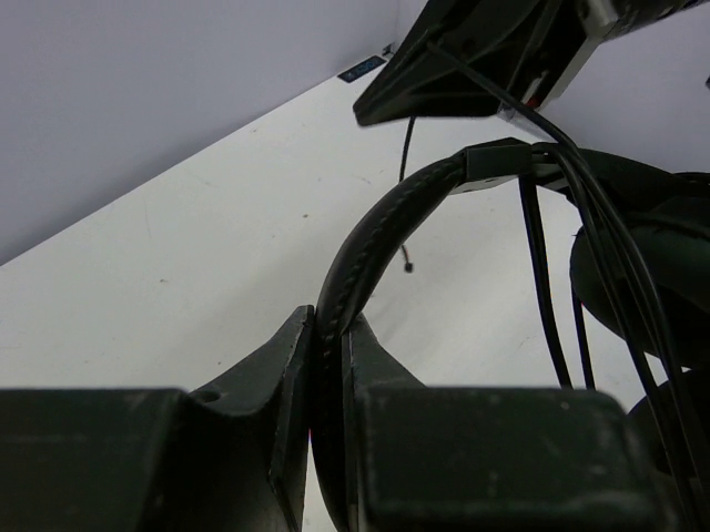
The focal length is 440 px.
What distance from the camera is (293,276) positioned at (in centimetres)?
55.9

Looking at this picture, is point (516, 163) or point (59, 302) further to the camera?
point (59, 302)

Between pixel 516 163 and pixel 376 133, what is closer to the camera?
pixel 516 163

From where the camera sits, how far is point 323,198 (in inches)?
25.02

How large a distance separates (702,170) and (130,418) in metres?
0.833

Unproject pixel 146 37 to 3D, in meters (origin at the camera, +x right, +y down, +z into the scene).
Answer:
(-0.250, -0.292, 0.540)

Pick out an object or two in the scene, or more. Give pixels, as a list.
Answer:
- thin black cable [536, 255]
- ear cup [592, 276]

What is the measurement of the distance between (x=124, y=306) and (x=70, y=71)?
28.1 cm

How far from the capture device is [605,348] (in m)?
0.509

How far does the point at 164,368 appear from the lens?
19.15 inches

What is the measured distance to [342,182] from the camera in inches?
25.75

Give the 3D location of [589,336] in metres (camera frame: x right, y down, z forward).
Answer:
(0.291, 0.079, 0.518)

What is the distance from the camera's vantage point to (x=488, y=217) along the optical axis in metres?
0.621

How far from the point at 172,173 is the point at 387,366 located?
65.1 centimetres

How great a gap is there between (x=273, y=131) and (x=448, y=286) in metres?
0.390

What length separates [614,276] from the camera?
0.479 ft

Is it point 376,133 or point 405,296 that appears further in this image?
point 376,133

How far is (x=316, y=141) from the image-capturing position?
70.6 cm
